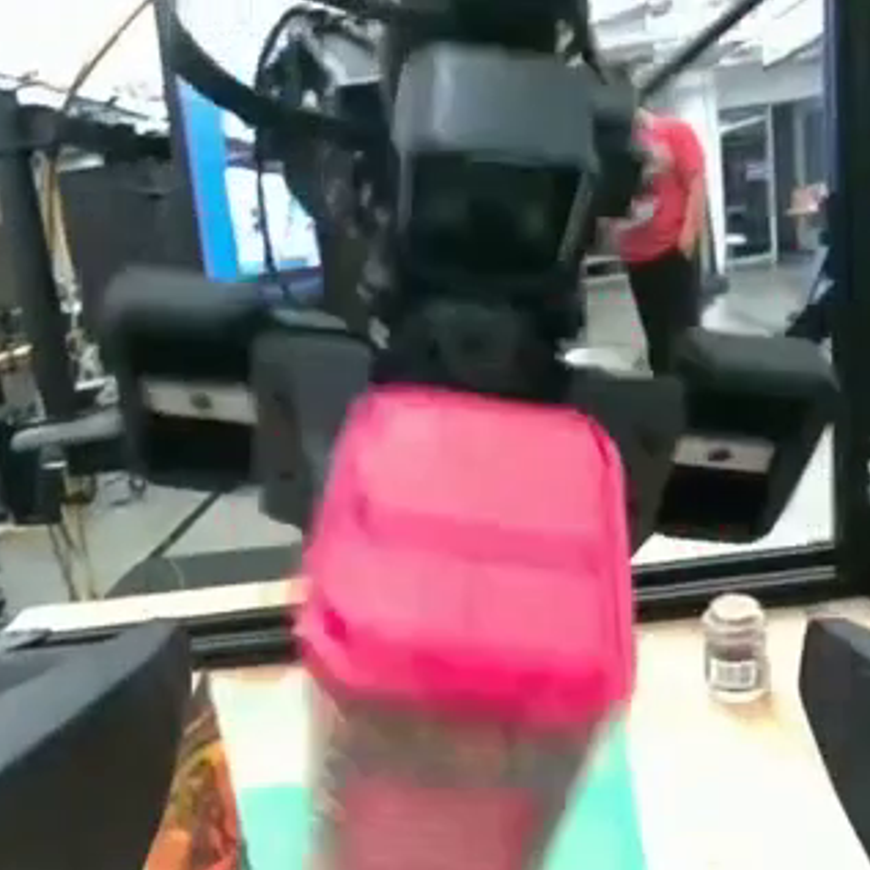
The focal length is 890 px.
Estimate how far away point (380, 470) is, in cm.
14.5
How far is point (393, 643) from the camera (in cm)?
12.3
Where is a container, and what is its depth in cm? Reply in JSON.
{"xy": [462, 618], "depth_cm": 12.6}
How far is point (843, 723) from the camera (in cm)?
9.8
